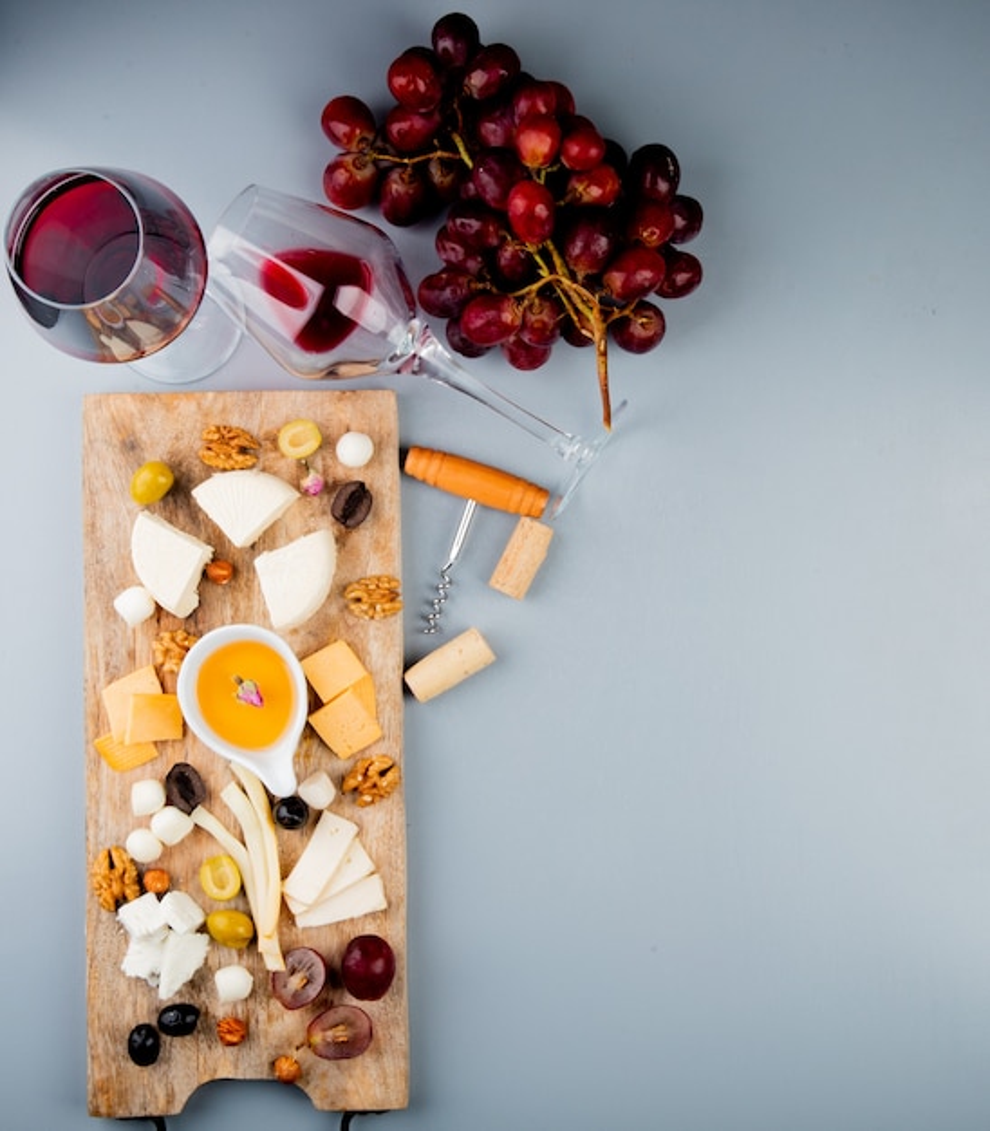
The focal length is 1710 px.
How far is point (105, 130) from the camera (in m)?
0.864
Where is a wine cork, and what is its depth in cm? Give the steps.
Position in the image: (448, 665)
Endpoints: (409, 689), (486, 642)
Size in the image = √((486 - 409)² + (689 - 642)²) = 90 px
Actual size ≈ 4.5 cm
Depth = focal length · actual size / size in the image = 1710 · 4.5 / 90 = 85.5 cm
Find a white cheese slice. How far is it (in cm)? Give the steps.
Position in the image: (168, 562)
Endpoints: (143, 512), (192, 611)
Size in the image = √((192 - 143)² + (611 - 512)²) = 110 px
Actual size ≈ 5.4 cm
Depth = focal length · actual size / size in the image = 1710 · 5.4 / 110 = 83.9 cm
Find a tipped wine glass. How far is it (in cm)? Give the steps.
Position in the image: (345, 308)
Endpoints: (219, 221), (588, 467)
Size in the image = √((588 - 219)² + (467 - 221)²) = 443 px
Actual size ≈ 20.1 cm
Depth = focal length · actual size / size in the image = 1710 · 20.1 / 443 = 77.6 cm
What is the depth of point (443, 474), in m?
0.852
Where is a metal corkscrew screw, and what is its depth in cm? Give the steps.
Position in the image: (476, 495)
Endpoints: (432, 633), (481, 465)
Size in the image = √((481 - 432)² + (633 - 465)²) = 175 px
Actual size ≈ 8.7 cm
Depth = focal length · actual size / size in the image = 1710 · 8.7 / 175 = 85.0 cm
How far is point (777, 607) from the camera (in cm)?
87.8
